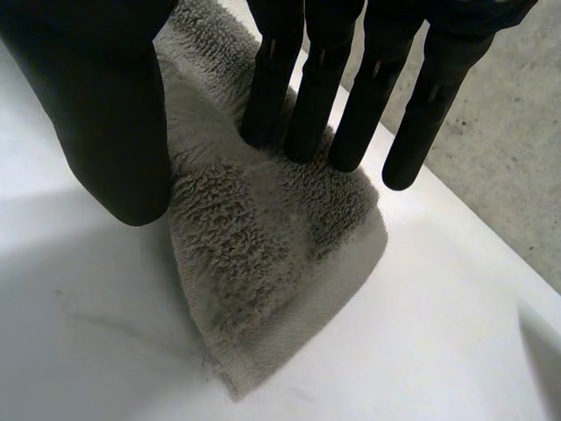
further back: the point at (427, 189) or the point at (490, 386) ... The point at (427, 189)
the point at (361, 52) depth from viewpoint ... 21.2in
the point at (451, 331) camera depth ... 7.9in
